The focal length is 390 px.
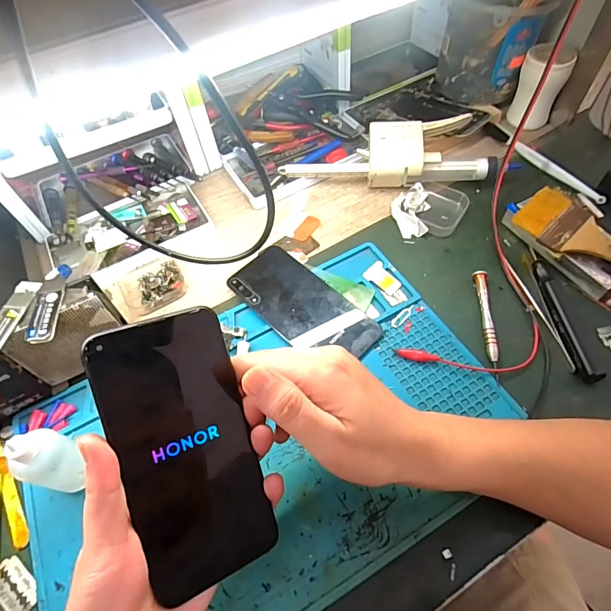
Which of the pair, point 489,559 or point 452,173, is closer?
point 489,559

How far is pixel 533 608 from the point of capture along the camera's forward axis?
0.44 meters

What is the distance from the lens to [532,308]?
0.37 m

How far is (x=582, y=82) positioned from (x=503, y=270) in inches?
10.92

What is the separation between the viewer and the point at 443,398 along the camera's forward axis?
335 millimetres

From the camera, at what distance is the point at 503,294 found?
1.269 feet

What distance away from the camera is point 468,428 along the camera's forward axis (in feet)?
0.82

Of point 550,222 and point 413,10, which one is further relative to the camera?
point 413,10

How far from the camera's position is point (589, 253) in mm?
376

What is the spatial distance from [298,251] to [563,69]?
0.39 metres

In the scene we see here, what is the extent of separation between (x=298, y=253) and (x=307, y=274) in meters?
0.04

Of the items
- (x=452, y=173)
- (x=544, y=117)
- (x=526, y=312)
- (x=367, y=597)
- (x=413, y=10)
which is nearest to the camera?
(x=367, y=597)

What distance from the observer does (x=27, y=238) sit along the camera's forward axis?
0.47m

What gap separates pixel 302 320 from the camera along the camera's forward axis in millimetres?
379

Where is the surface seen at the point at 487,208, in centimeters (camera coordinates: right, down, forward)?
(20.5, -10.9, 44.4)

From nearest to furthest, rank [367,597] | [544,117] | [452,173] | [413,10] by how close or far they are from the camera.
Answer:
[367,597]
[452,173]
[544,117]
[413,10]

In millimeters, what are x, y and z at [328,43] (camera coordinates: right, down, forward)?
(29, -334, 504)

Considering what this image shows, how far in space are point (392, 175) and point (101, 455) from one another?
391 mm

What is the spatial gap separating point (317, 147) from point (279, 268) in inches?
7.91

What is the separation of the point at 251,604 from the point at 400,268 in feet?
1.02

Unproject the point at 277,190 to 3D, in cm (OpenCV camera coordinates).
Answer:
(-3.5, -14.3, 49.0)

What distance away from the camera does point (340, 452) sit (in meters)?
0.21
